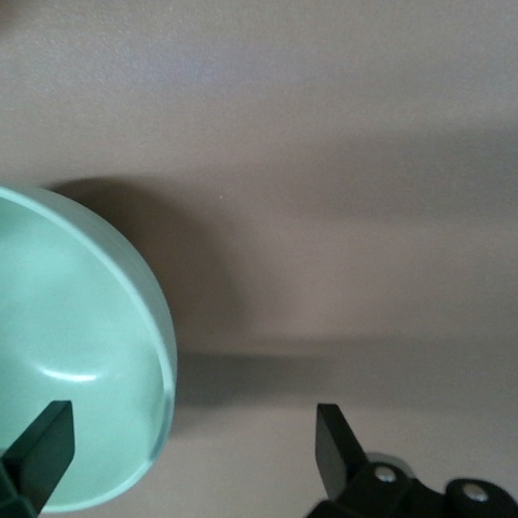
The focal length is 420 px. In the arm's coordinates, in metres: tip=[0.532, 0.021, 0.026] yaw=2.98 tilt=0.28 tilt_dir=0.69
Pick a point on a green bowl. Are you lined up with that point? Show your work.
Green bowl: pixel (9, 336)
Where the gripper would land: (216, 364)
Error right in the image ≈ -0.101 m
Error up in the image ≈ 0.010 m
Image right, in the arm's axes = (cos(yaw), sin(yaw)) = (cos(2.98), sin(2.98)) = (-0.987, 0.161)
Image up, in the arm's axes = (-sin(yaw), cos(yaw)) = (-0.161, -0.987)
Move = error right · image right + error up · image up = -0.101 · (-0.987, 0.161) + 0.010 · (-0.161, -0.987) = (0.098, -0.026) m
Goal = tip + move = (0.532, 0.021) + (0.098, -0.026) = (0.630, -0.005) m
Length of the move = √(0.098² + (-0.026)²) = 0.101 m
Lined up (within 0.02 m)? 0.101 ≥ 0.02, so no
